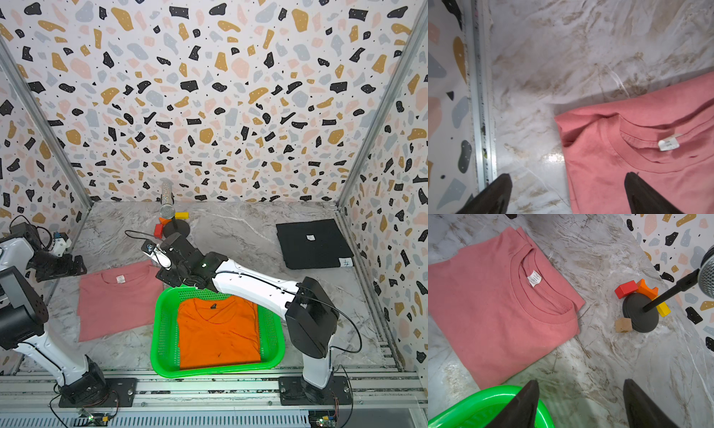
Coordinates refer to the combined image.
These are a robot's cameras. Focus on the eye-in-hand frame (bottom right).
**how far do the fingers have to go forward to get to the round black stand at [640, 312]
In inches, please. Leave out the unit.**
9.9

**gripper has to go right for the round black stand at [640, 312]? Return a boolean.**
true

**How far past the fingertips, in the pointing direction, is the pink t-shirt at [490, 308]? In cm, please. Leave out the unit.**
17.6

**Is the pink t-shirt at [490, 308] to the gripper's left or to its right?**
left

